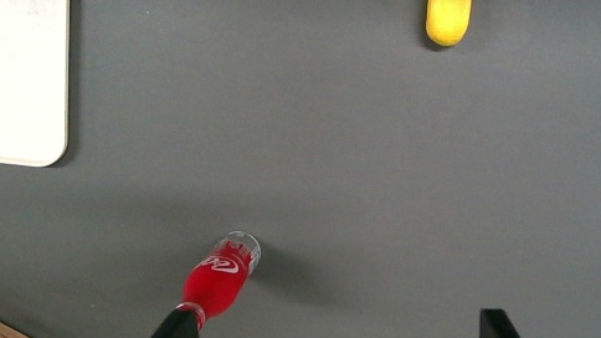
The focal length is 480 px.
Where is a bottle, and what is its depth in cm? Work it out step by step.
Pixel: (212, 285)
Edges: (201, 260), (238, 294)
Size in the image = sqrt((238 - 201)^2 + (294 - 260)^2) = 50 px
Physical size: about 5.2 cm
Depth = focal length * physical size / size in the image = 480 * 5.2 / 50 = 49.9 cm
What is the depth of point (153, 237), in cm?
58.6
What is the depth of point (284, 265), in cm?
59.3
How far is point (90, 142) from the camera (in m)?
0.57
